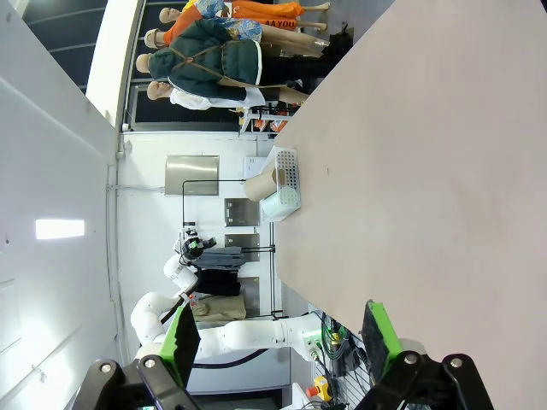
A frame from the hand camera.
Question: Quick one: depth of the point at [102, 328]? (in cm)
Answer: About 319.6 cm.

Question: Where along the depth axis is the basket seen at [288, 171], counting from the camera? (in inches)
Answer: About 37.2 in.

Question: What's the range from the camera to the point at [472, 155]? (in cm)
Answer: About 30.5 cm.

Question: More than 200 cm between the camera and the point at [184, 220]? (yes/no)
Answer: Yes.

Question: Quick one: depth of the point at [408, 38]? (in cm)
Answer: About 38.9 cm.

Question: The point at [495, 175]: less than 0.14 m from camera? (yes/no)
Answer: No.

